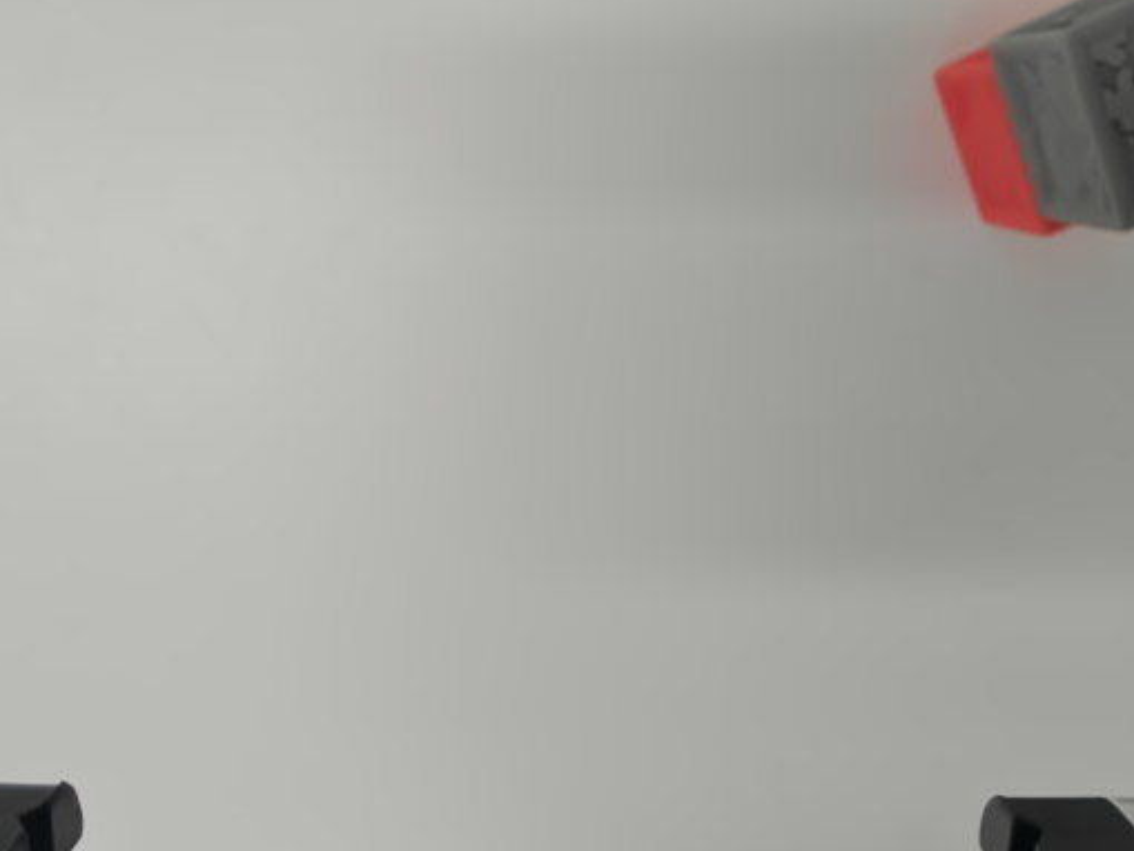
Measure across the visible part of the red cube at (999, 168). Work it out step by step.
True size ~ 5.9 cm
Edges: (954, 61), (1026, 232)
Size in pixels = sqrt((1026 - 954)**2 + (232 - 61)**2) = 186 px
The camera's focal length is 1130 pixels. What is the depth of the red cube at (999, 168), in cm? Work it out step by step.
Depth = focal length * true size / size in pixels = 1130 * 5.9 / 186 = 35.8 cm
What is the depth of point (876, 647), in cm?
45.2
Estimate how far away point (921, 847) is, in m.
0.483
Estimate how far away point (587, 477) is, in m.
0.430
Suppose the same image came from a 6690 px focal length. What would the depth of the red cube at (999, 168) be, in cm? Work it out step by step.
Depth = focal length * true size / size in pixels = 6690 * 5.9 / 186 = 212.2 cm
